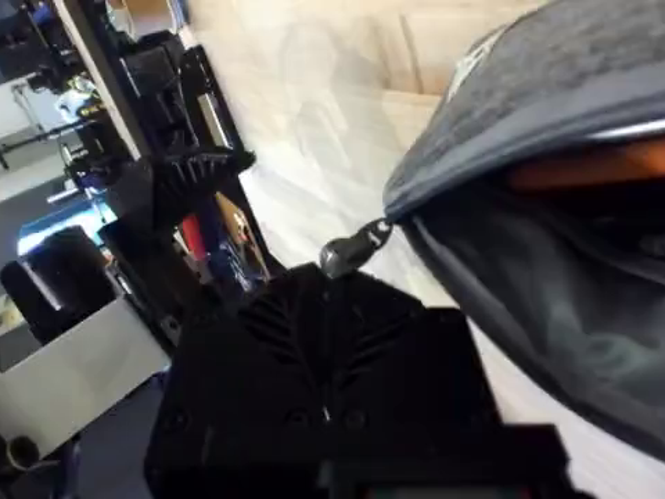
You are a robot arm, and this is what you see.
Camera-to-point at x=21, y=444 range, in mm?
287 mm

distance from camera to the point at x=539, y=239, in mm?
181 mm

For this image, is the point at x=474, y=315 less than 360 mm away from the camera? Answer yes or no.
yes

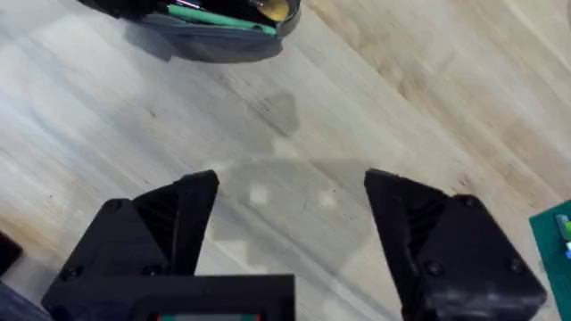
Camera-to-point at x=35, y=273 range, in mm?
351 mm

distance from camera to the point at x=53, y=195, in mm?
351 mm

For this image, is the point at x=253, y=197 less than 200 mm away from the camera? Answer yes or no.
no

